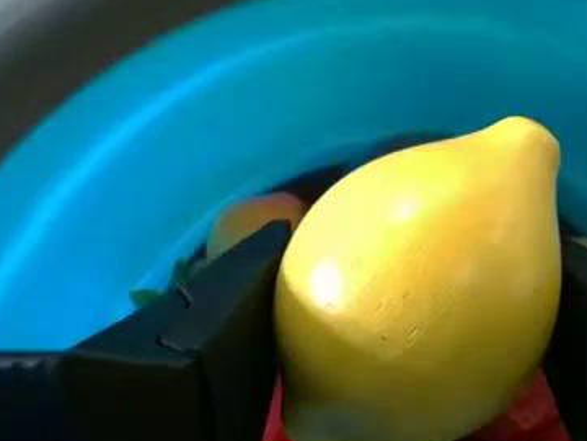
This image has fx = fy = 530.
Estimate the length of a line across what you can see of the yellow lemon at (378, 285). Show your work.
Actual size ≈ 4.5 cm
Endpoints: (275, 287), (559, 283)
Size in pixels = √((559 - 275)² + (287 - 283)²) = 284 px
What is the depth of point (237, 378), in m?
0.07
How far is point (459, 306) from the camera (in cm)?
7.6
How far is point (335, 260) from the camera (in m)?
0.08
